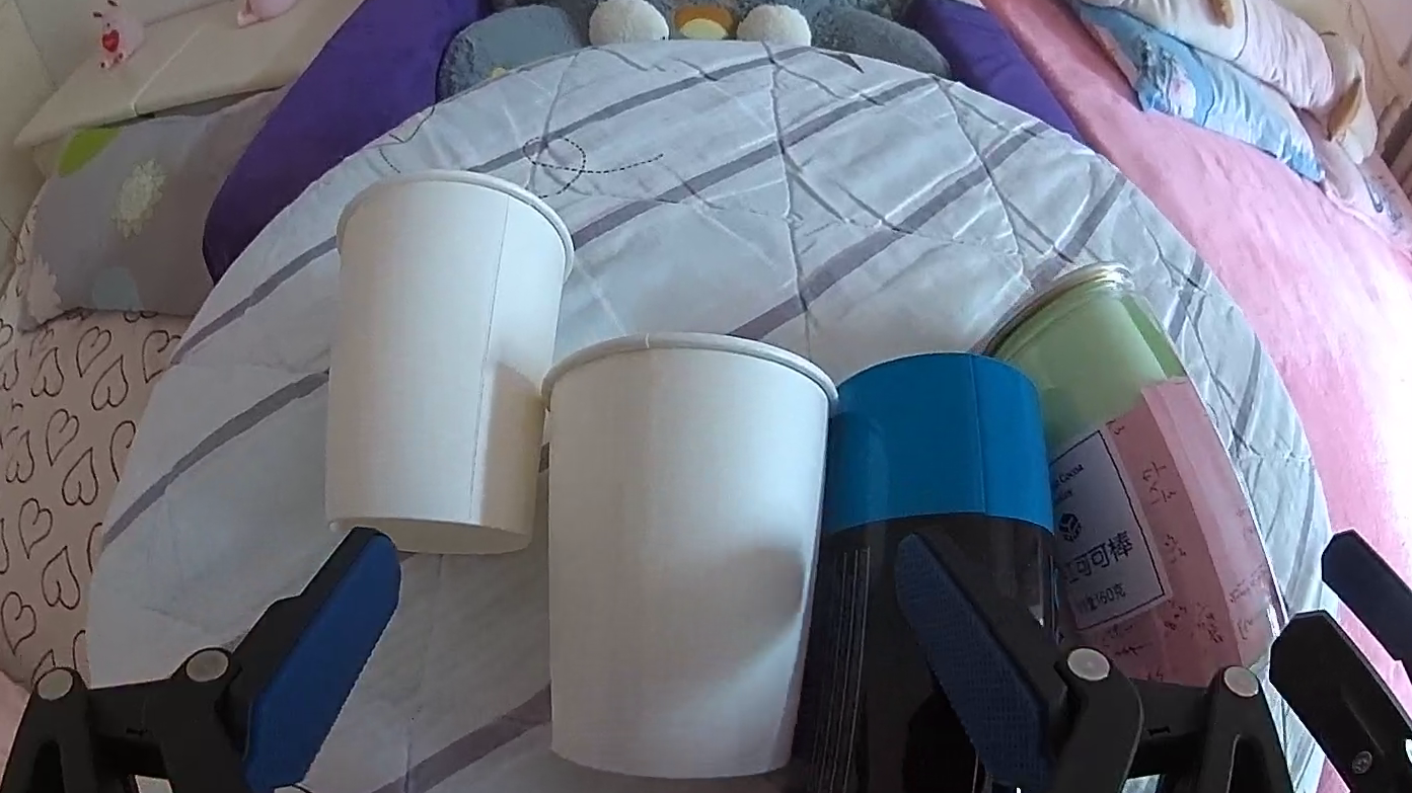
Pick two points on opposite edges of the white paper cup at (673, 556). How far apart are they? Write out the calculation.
Physical size ≈ 5.5 cm
Edges: (549, 556), (814, 556)
Size in pixels = 814 − 549 = 265 px
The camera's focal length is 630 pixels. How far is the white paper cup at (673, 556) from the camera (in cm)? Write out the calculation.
Depth = focal length × physical size ÷ size in pixels = 630 × 5.5 ÷ 265 = 13.1 cm
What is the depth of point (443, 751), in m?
0.133
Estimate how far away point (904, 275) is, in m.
0.227
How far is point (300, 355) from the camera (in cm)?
19.8
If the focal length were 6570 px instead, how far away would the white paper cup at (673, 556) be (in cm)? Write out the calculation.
Depth = focal length × physical size ÷ size in pixels = 6570 × 5.5 ÷ 265 = 136.4 cm
